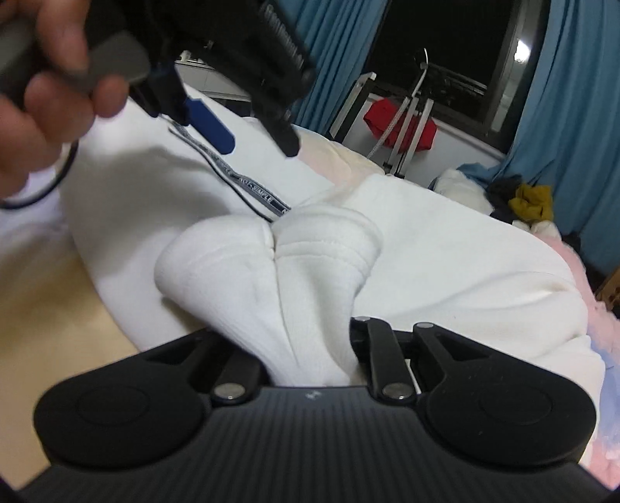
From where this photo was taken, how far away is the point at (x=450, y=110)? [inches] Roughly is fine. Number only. 59
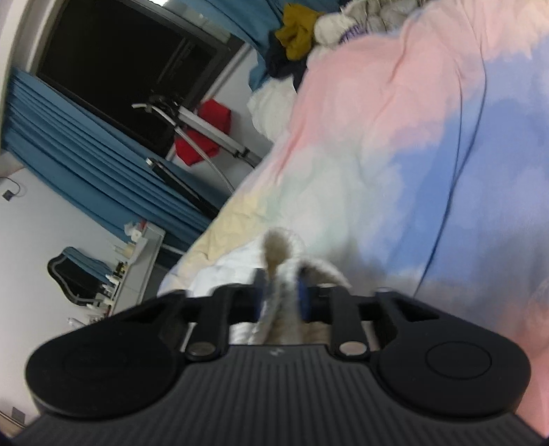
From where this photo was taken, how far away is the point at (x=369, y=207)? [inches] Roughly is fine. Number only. 10
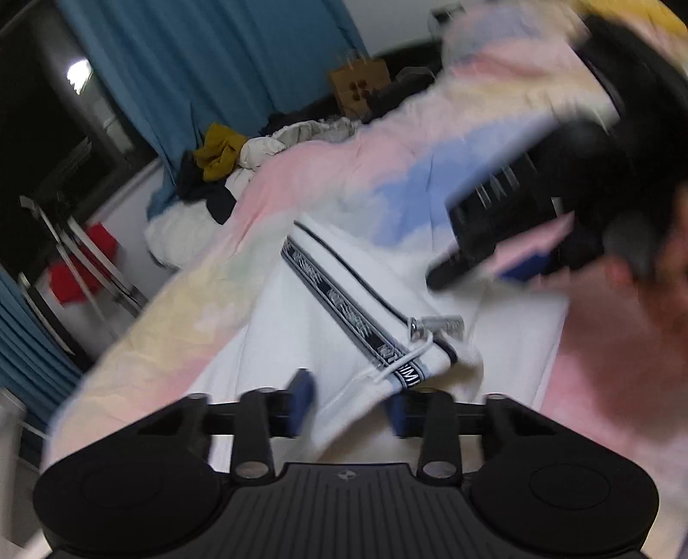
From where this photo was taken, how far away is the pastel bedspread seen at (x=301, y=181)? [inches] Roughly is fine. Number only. 20
